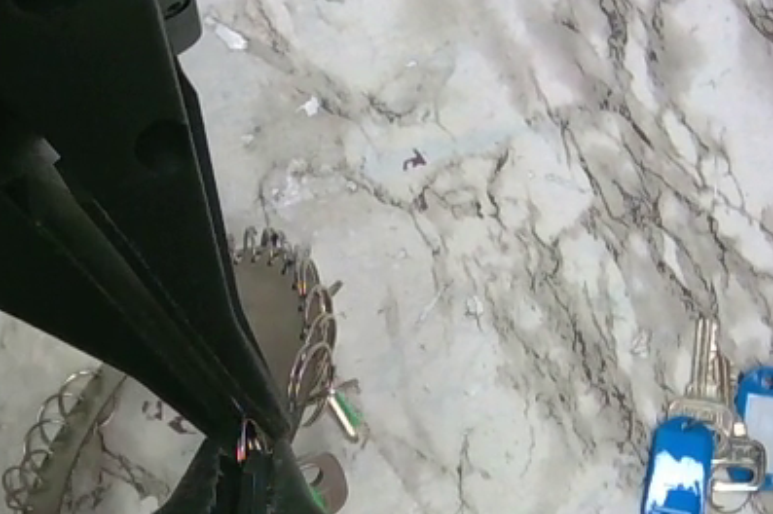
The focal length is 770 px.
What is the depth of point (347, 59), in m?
0.300
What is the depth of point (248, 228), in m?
0.295
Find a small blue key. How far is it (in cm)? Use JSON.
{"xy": [682, 448], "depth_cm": 29.3}
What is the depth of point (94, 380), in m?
0.289
